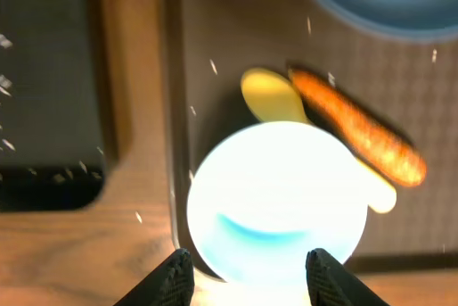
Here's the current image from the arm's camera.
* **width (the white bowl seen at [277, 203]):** 11.8 cm
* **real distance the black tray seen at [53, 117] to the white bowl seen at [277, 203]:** 18.2 cm
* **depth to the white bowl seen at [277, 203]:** 23.9 cm
